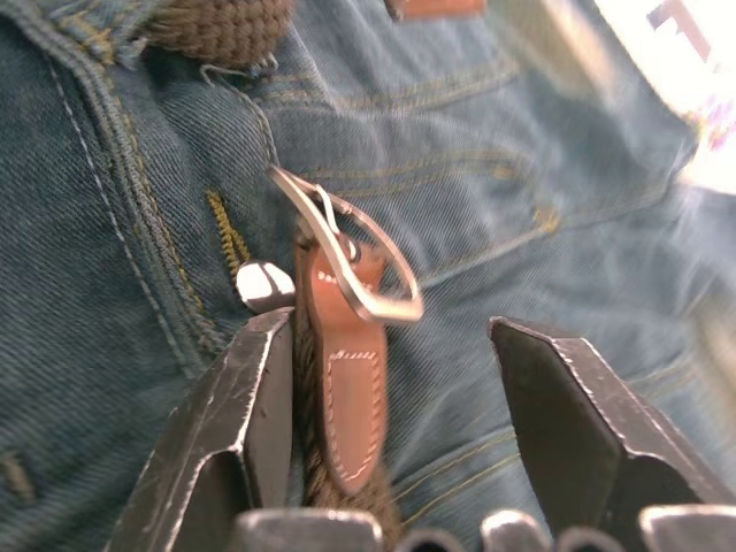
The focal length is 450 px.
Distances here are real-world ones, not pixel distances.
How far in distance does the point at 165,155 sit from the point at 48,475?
0.226 ft

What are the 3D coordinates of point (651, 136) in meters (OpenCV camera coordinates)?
(0.196, -0.098, 0.306)

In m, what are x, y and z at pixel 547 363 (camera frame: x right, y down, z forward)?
(0.031, 0.014, 0.077)

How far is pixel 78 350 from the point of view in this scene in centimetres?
8.8

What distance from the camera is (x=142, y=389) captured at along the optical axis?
9.2 centimetres

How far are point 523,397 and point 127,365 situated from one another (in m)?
0.079

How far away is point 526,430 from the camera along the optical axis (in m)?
0.086

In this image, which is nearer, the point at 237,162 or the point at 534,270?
the point at 237,162

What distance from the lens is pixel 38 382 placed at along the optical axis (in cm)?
8.2

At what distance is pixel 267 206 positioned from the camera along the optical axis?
0.121 metres

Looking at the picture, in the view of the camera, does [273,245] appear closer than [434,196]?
Yes

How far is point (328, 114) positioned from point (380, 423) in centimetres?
9.7

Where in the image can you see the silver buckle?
(351,260)

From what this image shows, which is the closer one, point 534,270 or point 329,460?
point 329,460

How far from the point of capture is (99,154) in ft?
0.319

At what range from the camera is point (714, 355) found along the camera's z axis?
0.260m

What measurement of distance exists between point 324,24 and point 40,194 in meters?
0.118

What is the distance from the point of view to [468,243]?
0.167 meters
